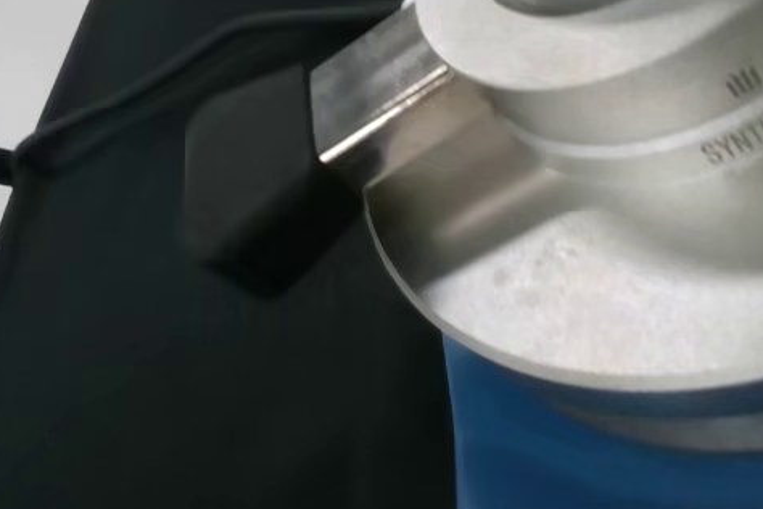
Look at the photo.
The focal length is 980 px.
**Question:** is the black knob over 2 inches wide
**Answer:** No

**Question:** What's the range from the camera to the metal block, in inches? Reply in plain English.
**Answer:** 6.1 inches.

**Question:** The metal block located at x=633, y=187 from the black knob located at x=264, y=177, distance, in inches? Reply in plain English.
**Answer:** Around 2.6 inches, point to point.

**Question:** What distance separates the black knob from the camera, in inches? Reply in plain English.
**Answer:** 7.0 inches, roughly.

